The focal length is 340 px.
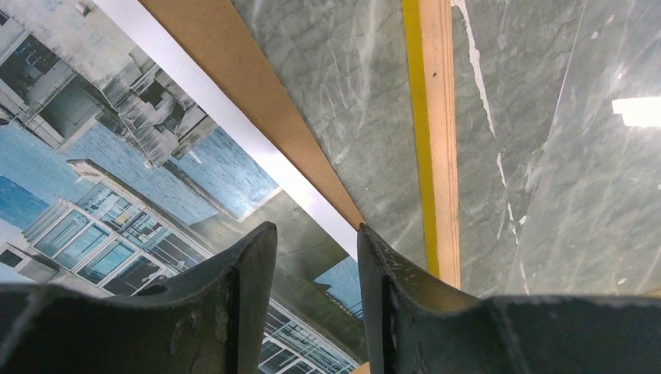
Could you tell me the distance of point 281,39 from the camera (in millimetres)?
162

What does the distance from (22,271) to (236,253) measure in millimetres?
172

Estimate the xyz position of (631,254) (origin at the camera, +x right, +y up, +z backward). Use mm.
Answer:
(256, -55, -281)

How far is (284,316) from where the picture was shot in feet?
0.78

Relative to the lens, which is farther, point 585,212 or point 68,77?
point 585,212

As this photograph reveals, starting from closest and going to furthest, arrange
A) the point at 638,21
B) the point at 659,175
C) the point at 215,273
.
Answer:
1. the point at 215,273
2. the point at 638,21
3. the point at 659,175

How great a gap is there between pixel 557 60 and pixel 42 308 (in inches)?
9.48

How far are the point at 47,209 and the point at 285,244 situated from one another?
0.13 meters

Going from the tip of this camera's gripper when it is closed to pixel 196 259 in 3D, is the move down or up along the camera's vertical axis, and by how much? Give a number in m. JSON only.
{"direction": "down", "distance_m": 0.026}

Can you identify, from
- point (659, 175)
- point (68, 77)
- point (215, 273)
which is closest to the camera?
point (215, 273)

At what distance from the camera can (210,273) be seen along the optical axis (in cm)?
8.8

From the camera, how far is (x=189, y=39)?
153mm

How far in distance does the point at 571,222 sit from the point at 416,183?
0.14 meters

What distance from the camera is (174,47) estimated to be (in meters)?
0.15

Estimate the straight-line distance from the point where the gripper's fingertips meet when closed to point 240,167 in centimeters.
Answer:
6.2

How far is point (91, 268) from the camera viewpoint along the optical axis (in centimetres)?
19.7

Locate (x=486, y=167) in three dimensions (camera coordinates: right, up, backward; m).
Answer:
(0.101, 0.014, -0.216)

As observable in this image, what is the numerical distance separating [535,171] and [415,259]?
0.10 meters

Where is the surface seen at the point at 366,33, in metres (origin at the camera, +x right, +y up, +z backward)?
(0.019, 0.078, -0.167)

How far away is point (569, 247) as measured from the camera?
0.866ft

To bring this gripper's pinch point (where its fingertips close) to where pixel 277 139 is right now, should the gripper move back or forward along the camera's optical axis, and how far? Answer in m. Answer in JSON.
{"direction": "forward", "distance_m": 0.032}

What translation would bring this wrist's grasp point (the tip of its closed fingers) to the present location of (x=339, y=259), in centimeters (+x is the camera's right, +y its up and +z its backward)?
(1.3, -2.9, -7.4)

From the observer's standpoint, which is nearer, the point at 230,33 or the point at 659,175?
the point at 230,33

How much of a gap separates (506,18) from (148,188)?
0.21 meters

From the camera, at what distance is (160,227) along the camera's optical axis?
0.19 m

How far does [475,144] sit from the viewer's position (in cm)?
20.7

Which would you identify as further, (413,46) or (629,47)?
(629,47)
